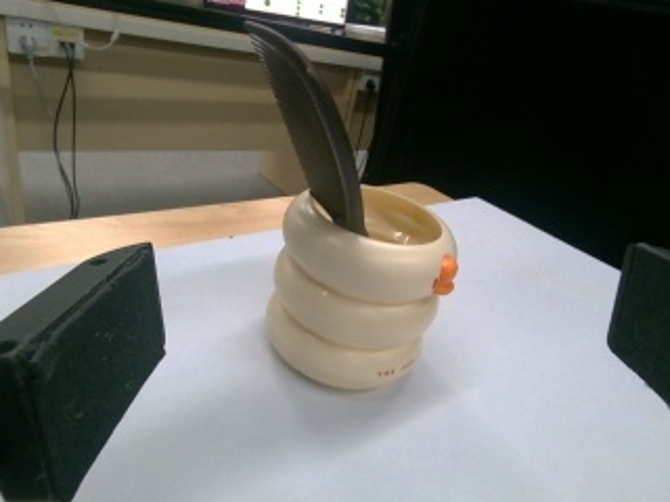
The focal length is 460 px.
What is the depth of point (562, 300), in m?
0.439
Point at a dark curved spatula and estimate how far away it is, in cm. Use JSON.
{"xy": [323, 147], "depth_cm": 19.5}
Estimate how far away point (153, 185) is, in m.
2.047
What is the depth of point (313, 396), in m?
0.264
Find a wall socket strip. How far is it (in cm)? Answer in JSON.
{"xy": [42, 32], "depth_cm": 117.5}
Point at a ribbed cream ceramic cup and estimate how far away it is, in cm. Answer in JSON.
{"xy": [361, 285], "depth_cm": 23.3}
